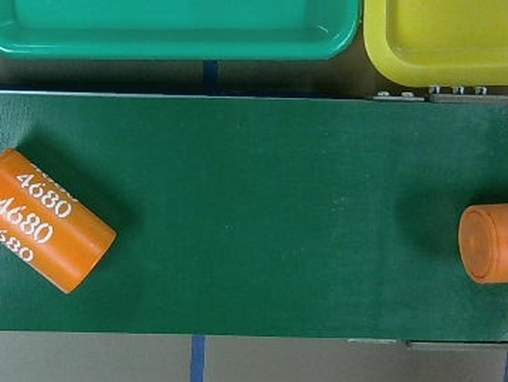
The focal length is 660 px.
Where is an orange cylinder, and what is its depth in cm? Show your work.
Position in the image: (14, 200)
Endpoints: (11, 252), (64, 189)
Span in pixels = √((64 - 11)² + (252 - 189)²) = 82 px
Actual span ≈ 4.8 cm
Depth = focal length × actual span / span in pixels = 660 × 4.8 / 82 = 38.6 cm
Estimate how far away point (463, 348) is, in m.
0.419
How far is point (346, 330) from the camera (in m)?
0.415
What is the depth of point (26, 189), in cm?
38.3
